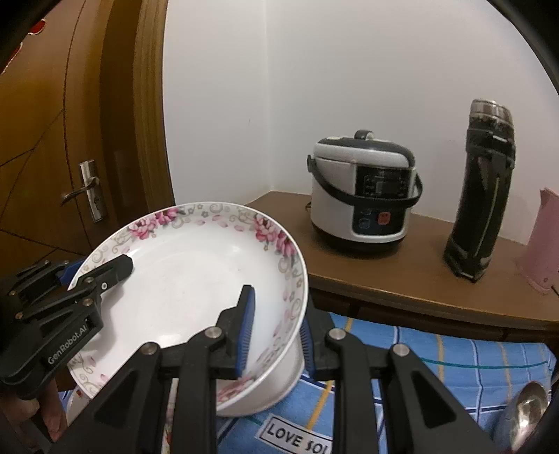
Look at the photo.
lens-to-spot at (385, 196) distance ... 11.6 in
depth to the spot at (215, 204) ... 6.9 in
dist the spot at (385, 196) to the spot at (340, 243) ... 4.5 in
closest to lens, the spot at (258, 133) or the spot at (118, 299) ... The spot at (118, 299)
